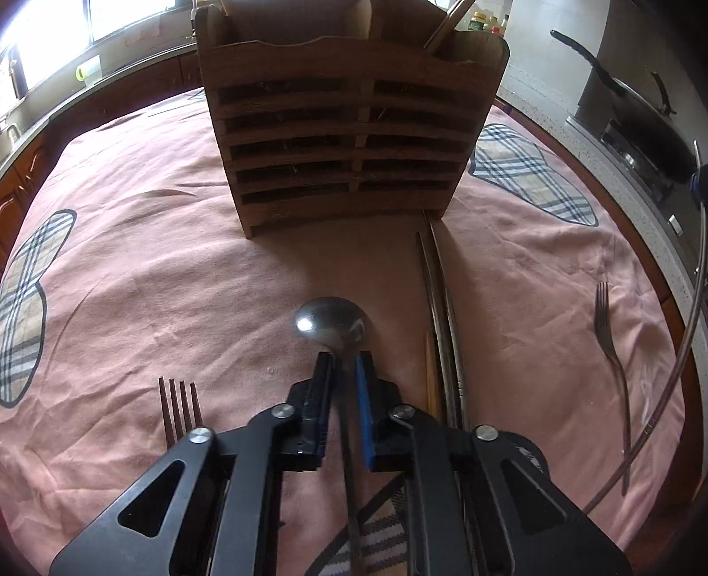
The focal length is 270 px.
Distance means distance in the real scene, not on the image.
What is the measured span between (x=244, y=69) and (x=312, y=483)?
6.84 inches

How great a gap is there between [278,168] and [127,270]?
119 mm

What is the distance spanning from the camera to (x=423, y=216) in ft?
0.591

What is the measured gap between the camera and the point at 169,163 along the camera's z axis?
0.201 metres

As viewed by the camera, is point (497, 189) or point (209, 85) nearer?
point (209, 85)

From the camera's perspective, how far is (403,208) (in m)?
0.173

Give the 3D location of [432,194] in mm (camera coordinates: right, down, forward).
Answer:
(60, -63, 165)

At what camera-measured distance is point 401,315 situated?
0.140 meters

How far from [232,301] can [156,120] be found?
0.347 meters

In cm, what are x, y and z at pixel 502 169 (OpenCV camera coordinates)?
(17.5, -13.1, 23.8)

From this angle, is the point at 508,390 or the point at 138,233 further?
the point at 138,233

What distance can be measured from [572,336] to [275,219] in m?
0.215

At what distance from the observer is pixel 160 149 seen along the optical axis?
218mm

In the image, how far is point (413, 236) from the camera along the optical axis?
0.558 ft

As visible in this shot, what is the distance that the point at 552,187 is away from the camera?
0.230 m

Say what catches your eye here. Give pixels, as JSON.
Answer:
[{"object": "spoon", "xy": [331, 320]}]

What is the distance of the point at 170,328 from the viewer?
4.93 inches

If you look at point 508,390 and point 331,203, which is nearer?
point 508,390
